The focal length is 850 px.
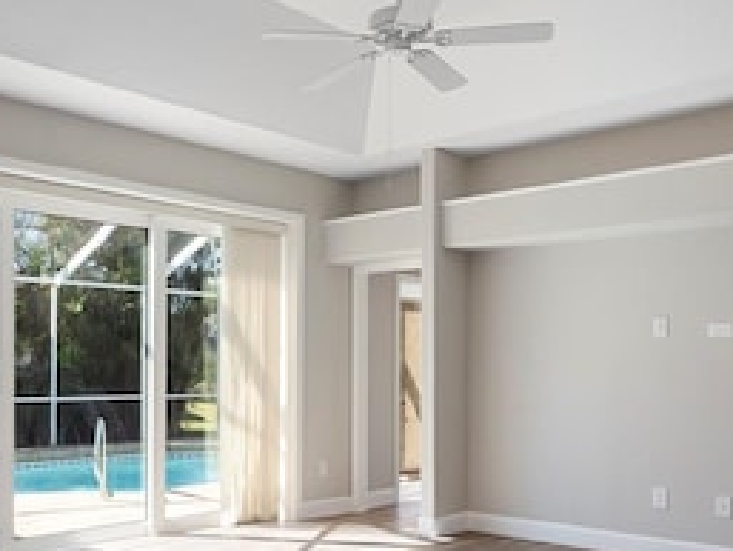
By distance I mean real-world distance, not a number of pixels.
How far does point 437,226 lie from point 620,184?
1300 mm

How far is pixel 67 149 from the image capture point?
5.44m

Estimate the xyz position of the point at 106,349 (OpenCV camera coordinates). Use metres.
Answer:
(-1.85, 0.53, 5.84)

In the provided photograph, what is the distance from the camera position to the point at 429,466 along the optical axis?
6434 millimetres

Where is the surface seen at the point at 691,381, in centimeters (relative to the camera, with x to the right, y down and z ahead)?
(205, 71, 583)

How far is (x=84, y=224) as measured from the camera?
5772 mm

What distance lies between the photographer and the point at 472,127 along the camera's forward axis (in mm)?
6215

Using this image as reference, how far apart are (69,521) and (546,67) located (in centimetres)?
426

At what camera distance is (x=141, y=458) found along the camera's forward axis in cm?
601

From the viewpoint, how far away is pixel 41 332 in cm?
540

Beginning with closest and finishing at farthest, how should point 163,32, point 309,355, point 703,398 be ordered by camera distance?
1. point 163,32
2. point 703,398
3. point 309,355

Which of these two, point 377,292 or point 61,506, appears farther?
point 377,292

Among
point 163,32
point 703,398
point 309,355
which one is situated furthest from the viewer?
point 309,355

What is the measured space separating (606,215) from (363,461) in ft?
9.76

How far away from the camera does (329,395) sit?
23.7 feet

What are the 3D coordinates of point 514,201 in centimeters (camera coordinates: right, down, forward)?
(99, -48, 628)

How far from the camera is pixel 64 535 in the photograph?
212 inches

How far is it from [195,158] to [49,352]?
1.82 m

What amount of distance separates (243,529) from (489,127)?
3.42 metres

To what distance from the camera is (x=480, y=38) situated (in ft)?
12.9

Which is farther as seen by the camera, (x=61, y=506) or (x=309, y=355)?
(x=309, y=355)

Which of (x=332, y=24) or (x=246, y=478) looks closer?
(x=332, y=24)

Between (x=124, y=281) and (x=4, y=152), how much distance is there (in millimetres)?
1321
